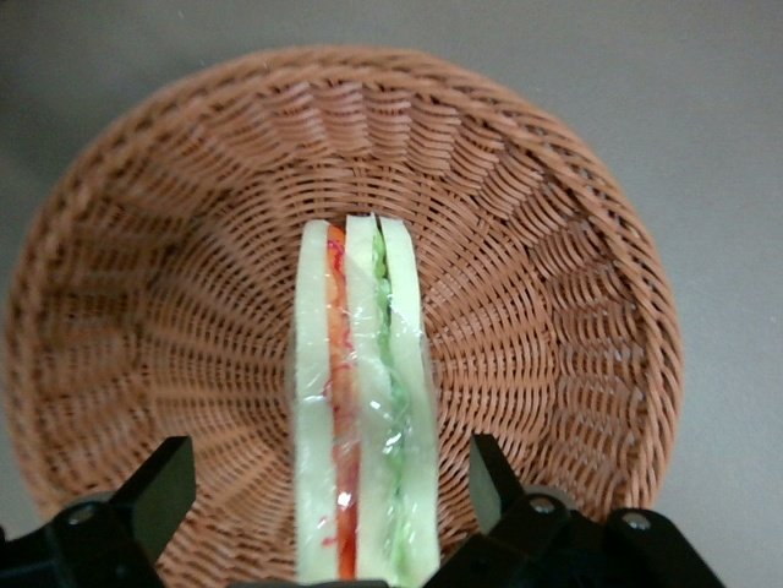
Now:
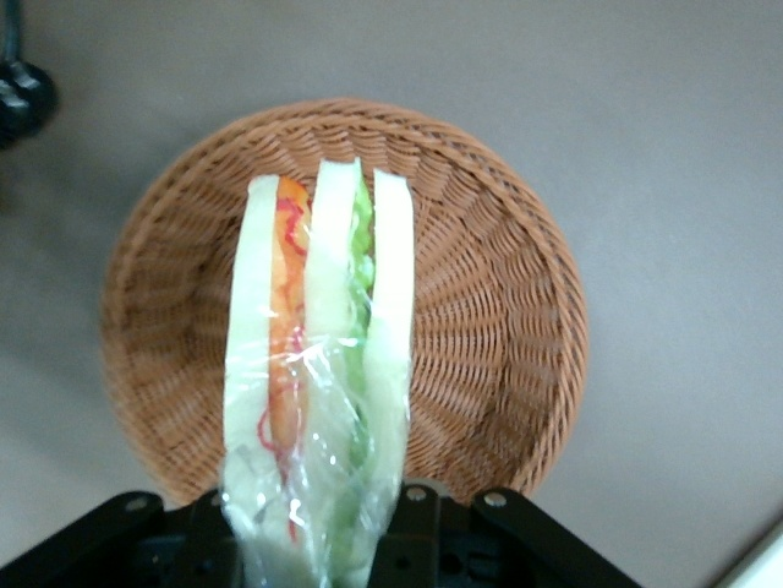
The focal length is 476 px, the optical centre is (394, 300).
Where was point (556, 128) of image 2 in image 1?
[667, 151]
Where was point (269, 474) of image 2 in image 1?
moved
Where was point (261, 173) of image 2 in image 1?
[275, 139]
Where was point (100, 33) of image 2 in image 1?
out of view
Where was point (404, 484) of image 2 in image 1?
on the gripper
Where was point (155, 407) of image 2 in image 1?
[76, 427]
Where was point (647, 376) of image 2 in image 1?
[709, 477]
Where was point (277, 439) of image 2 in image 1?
moved
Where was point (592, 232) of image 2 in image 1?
[683, 291]
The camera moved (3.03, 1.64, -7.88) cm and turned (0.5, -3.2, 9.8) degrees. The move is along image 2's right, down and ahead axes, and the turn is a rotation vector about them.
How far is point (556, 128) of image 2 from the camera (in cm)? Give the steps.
Match in image 1: (667, 151)
Lens distortion: small
Corrected for the turn = (667, 151) rotated by (-0.5, 3.2, -9.8) degrees = (672, 103)
Shift in x = 672 - 556 = 116 px
Pixels from centre = 672 - 394 = 278 px
Depth = (focal length · move right - pixels from centre · move ahead) / shift = (476 · 3.03 - 278 · (-7.88)) / 116 = (1442.28 - (-2190.64)) / 116 = 3632.92 / 116 = 31.3 cm
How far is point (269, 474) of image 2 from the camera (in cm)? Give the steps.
Match in image 1: it moved, so can't triangulate
Depth ≈ 12.1 cm
